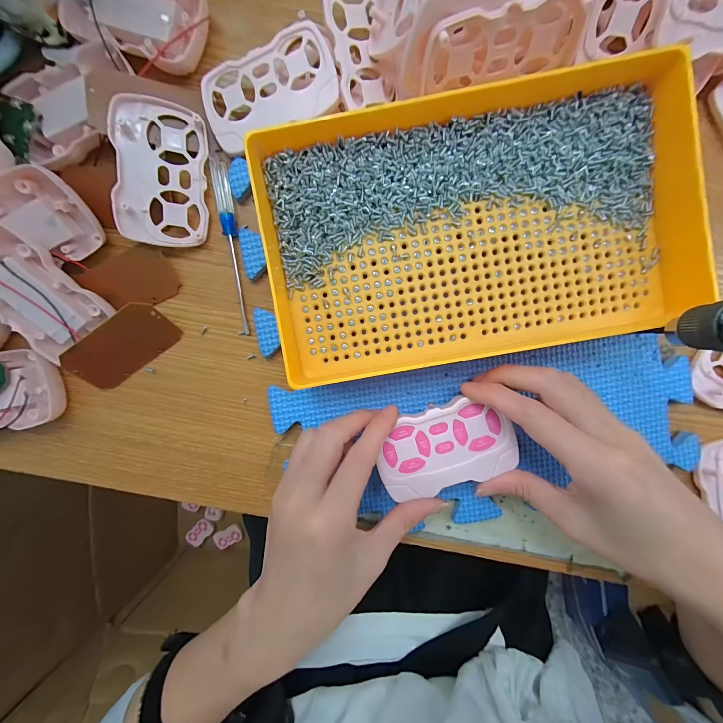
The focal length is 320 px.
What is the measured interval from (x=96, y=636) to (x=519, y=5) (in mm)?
1119

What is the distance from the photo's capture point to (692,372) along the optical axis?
0.22 m

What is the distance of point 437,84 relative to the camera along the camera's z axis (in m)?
0.19

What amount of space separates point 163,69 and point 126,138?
0.06m

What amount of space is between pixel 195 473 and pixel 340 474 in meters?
0.13

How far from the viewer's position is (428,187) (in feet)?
0.65

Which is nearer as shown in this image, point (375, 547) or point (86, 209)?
point (375, 547)

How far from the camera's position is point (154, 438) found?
0.24 metres

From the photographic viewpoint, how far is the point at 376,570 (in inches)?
7.30

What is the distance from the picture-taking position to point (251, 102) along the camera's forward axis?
0.21 m

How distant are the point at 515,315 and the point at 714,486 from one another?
7.62 inches

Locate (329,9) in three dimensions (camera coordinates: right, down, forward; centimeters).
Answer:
(-2.0, -21.7, 19.5)

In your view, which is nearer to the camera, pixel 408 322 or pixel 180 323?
pixel 408 322

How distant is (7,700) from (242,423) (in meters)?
0.79

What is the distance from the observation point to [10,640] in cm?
54.3

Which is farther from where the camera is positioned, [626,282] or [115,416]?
[115,416]

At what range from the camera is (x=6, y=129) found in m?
0.20

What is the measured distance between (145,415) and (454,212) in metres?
0.26

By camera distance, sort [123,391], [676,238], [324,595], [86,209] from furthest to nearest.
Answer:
[123,391] > [86,209] > [676,238] > [324,595]

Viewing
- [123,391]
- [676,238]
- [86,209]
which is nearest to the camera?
[676,238]

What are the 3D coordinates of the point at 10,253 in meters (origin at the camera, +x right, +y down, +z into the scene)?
(-0.220, -0.068, 0.199)

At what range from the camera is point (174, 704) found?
0.655 ft

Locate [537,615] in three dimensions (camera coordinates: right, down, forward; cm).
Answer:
(16.6, 23.9, 29.8)
